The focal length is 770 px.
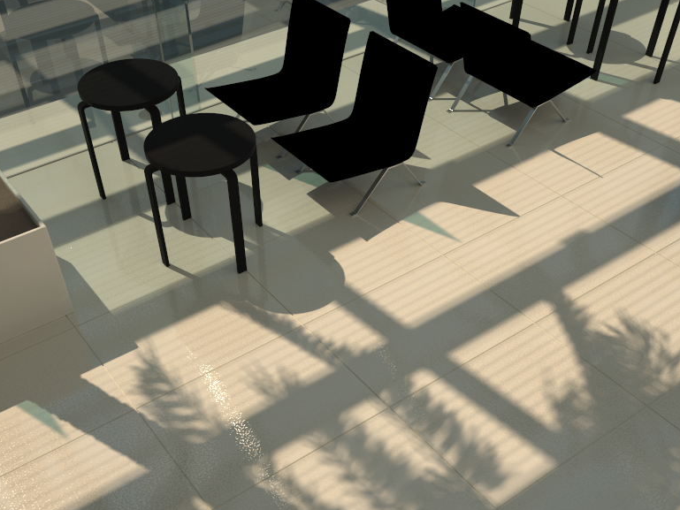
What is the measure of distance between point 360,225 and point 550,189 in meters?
1.46

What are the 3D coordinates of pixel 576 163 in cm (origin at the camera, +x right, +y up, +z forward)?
(178, 66, 610)

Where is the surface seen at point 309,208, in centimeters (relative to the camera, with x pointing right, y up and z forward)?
(-22, 32, 564)

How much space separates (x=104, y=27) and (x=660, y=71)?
4563 mm

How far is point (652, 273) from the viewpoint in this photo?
16.7ft

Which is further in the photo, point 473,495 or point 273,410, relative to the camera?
point 273,410

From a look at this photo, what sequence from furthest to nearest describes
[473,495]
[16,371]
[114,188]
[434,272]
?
[114,188], [434,272], [16,371], [473,495]

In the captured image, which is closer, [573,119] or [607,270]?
[607,270]

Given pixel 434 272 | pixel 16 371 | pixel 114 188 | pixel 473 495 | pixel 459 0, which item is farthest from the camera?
pixel 459 0

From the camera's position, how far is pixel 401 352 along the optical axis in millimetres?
4501

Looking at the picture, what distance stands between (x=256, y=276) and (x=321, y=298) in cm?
47

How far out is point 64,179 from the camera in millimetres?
5919

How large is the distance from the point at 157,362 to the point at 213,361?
0.33 metres

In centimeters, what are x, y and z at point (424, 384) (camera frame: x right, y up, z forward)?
(48, -72, 430)

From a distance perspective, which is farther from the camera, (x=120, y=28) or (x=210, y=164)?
(x=120, y=28)

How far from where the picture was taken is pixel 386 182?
5.90m

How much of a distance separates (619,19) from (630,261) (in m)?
3.82

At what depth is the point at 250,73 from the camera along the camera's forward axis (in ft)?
22.6

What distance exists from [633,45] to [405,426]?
5.15 meters

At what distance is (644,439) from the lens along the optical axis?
4.01 metres

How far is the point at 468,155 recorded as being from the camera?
6195 mm

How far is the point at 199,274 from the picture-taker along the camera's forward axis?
16.6 ft

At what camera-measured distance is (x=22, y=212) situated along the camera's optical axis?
14.9 ft
